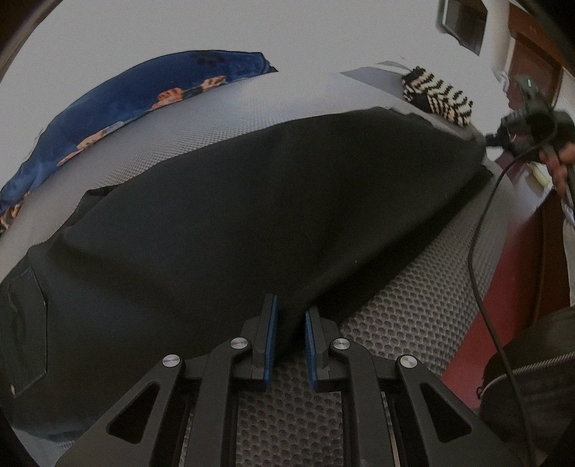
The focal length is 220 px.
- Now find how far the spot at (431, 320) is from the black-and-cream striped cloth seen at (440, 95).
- 76.4 centimeters.
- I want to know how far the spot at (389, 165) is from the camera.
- 18.8 centimeters.
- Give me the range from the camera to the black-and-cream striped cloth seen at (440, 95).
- 48.0 centimeters.
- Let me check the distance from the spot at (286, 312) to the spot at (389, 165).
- 16.3 centimeters.
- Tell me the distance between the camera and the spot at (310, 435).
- 9.6 centimeters.
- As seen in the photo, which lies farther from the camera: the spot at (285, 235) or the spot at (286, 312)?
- The spot at (285, 235).
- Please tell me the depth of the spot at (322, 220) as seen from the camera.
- 16.2 centimeters.
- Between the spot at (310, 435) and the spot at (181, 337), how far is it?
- 10.0 centimeters.
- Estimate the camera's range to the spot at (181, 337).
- 12.1 centimeters.
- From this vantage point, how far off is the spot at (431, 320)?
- 13.3 centimeters.
